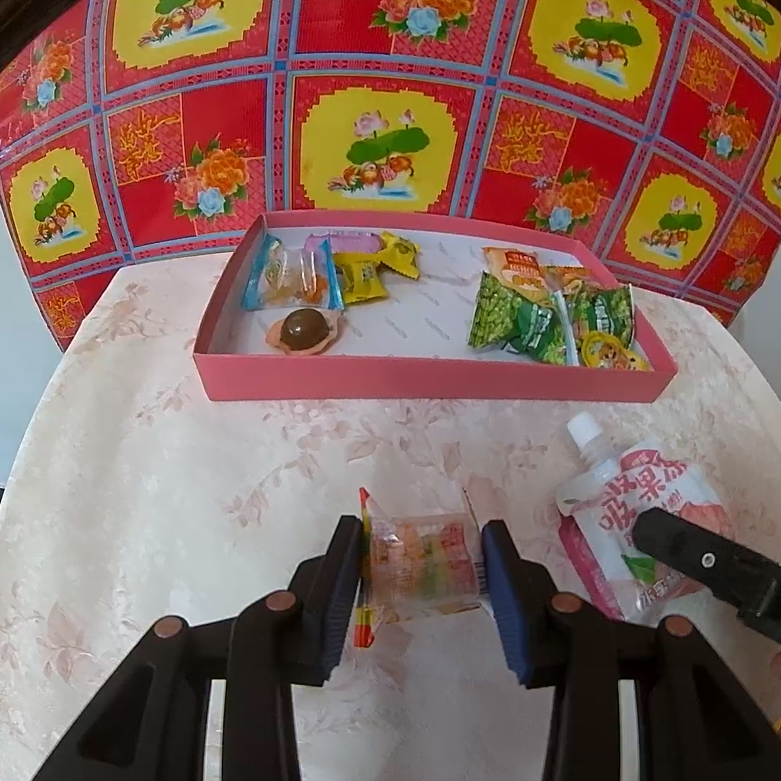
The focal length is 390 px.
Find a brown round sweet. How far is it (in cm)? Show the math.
Position in the image: (303, 327)
Edge pixels: (280, 340), (325, 318)
Apparent size = sqrt((325 - 280)^2 + (340 - 318)^2) = 50 px
Actual size: about 2.8 cm
Depth = focal length * actual size / apparent size = 390 * 2.8 / 50 = 21.8 cm
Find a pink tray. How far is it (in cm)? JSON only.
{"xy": [227, 376], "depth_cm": 16.6}
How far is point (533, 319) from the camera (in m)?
0.207
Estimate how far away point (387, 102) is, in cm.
19.7
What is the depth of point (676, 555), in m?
0.112
